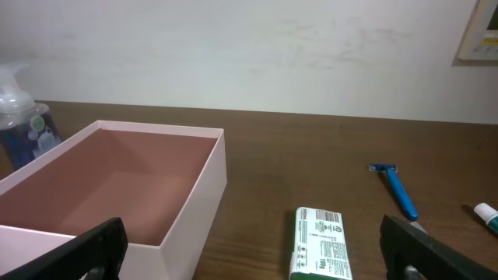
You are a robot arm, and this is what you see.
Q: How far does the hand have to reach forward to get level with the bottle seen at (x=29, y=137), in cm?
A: 27 cm
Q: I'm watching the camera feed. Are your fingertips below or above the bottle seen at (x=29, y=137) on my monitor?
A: below
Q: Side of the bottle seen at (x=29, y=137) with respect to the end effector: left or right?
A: left
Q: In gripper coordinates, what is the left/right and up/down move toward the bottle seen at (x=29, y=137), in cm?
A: left 33 cm, then down 8 cm
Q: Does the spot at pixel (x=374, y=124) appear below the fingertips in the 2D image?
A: no
